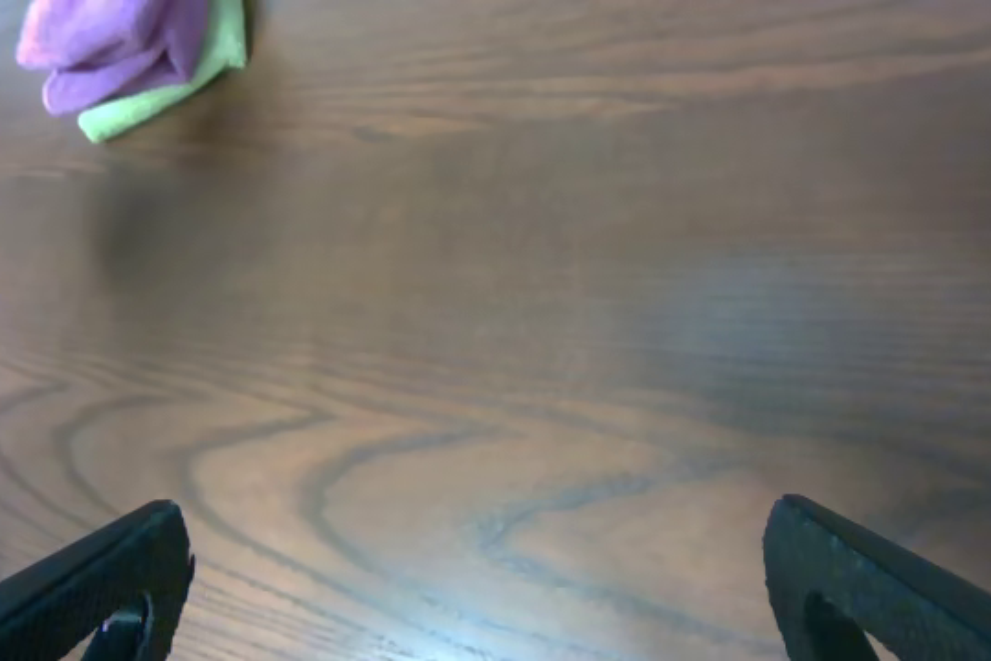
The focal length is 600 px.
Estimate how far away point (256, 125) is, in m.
0.440
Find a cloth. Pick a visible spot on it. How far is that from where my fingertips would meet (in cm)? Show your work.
Where the fingertips would meet: pixel (465, 546), depth: about 9.5 cm
Cloth: pixel (118, 46), depth: about 43.4 cm
Forward = object depth - fingertip depth = 43.4 - 9.5 = 33.9 cm
Right of the fingertips: about -25.6 cm
Down from the fingertips: about -24.2 cm
Distance = sqrt(forward^2 + right^2 + down^2) = sqrt(33.9^2 + (-25.6)^2 + (-24.2)^2) = 48.9 cm
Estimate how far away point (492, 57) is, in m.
0.373
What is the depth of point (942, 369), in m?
0.222
